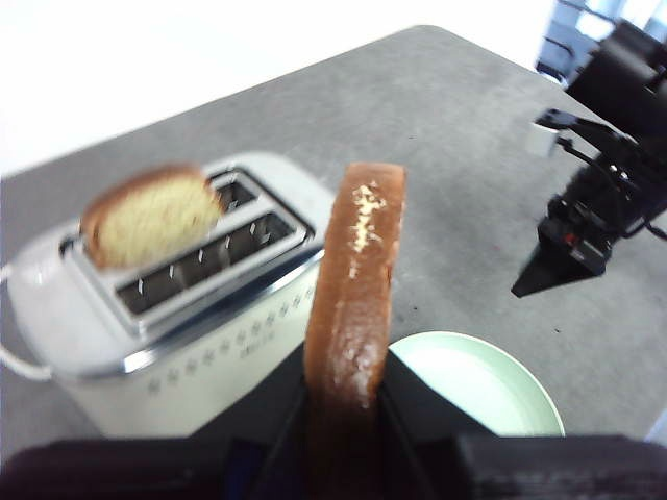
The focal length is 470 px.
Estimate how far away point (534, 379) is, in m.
0.47
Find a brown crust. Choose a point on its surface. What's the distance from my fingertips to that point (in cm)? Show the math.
Where the fingertips would meet: pixel (340, 346), depth ≈ 13.3 cm
Brown crust: pixel (355, 281), depth ≈ 9.7 cm
Ahead = object depth − fingertip depth = 9.7 − 13.3 = -3.6 cm
Right of the fingertips ≈ 0.3 cm
Down from the fingertips ≈ -2.0 cm
Straight-line distance = √(ahead² + right² + down²) = √((-3.6)² + 0.3² + (-2.0)²) = 4.1 cm
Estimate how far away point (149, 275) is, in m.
0.35
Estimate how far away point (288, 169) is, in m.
0.44
